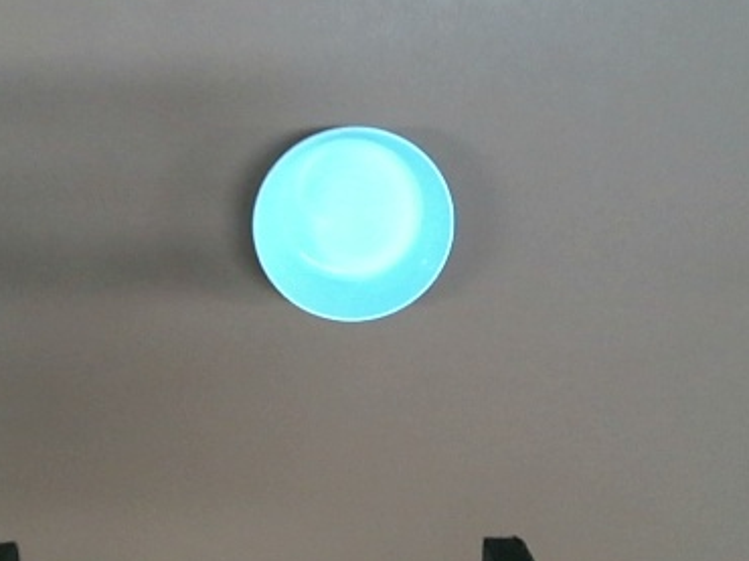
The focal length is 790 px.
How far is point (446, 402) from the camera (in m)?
0.550
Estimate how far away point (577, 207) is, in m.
0.505
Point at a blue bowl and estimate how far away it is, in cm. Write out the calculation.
Location: (355, 203)
Opposite edges: (254, 224), (452, 224)
Apparent size = 452 - 254 = 198 px
Real size ≈ 12.0 cm
Distance = focal length × real size / apparent size = 790 × 12.0 / 198 = 47.9 cm
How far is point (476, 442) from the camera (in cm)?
56.0
